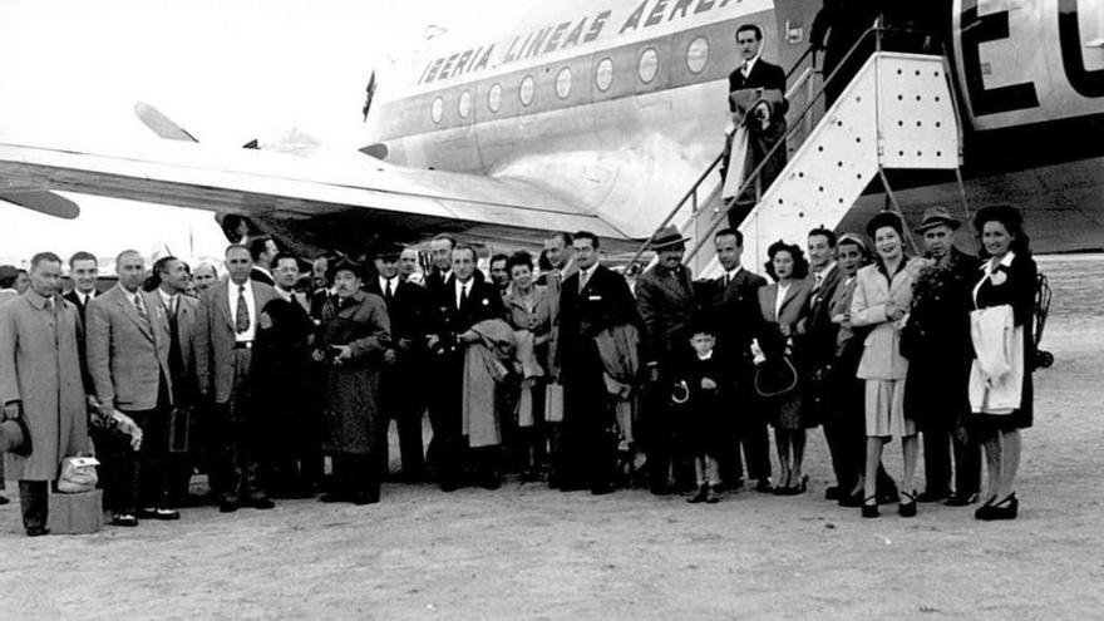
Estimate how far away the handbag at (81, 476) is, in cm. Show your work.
Endpoints: (57, 480), (99, 480)
True span ~ 23.4 cm
Span in the image = 99 - 57 = 42 px
Focal length ~ 1210 px
Depth = focal length * true span / span in the image = 1210 * 23.4 / 42 = 674.1 cm
